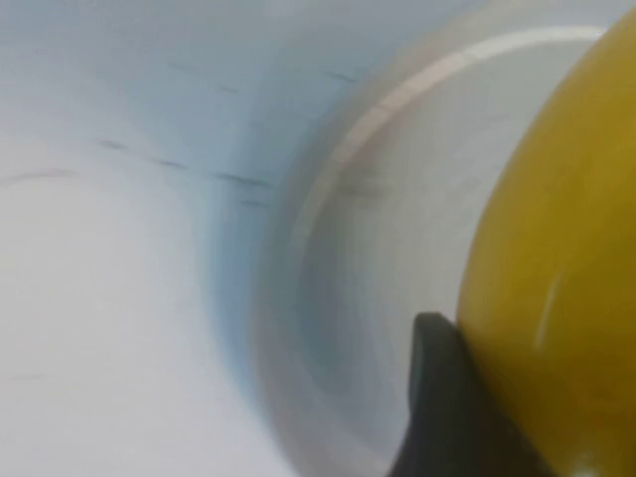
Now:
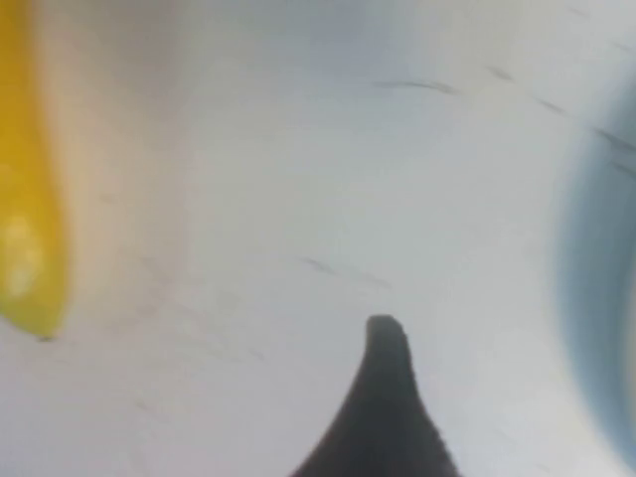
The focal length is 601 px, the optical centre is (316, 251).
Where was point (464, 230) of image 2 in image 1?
[175, 300]
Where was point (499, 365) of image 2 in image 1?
[255, 419]
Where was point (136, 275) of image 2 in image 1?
out of view
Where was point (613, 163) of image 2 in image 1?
[296, 203]
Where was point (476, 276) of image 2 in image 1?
[203, 342]
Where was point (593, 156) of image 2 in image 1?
[274, 201]
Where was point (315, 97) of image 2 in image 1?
out of view
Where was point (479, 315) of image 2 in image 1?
[219, 377]
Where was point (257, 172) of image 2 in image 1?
out of view
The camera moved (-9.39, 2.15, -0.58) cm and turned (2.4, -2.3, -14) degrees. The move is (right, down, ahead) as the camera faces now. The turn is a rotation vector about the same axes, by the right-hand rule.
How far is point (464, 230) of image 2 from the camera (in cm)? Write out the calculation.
Same point in image 1: (175, 300)
Lens distortion: small
With the camera's turn undone = (175, 300) rotated by (-2.4, 2.3, 14) degrees = (189, 292)
Shift in x = 189 - 464 = -275 px
Pixels from centre = 189 - 316 = -127 px
Depth = (focal length · move right - pixels from centre · move ahead) / shift = (601 · (-9.39) - (-127) · (-0.58)) / (-275) = (-5643.39 - 73.66) / (-275) = -5717.05 / (-275) = 20.8 cm
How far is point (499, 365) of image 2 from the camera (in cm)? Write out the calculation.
Same point in image 1: (255, 419)
Lens distortion: small
With the camera's turn undone = (255, 419) rotated by (-2.4, 2.3, 14) degrees = (236, 428)
Shift in x = 236 - 499 = -263 px
Pixels from centre = 236 - 316 = -80 px
Depth = (focal length · move right - pixels from centre · move ahead) / shift = (601 · (-9.39) - (-80) · (-0.58)) / (-263) = (-5643.39 - 46.4) / (-263) = -5689.79 / (-263) = 21.6 cm
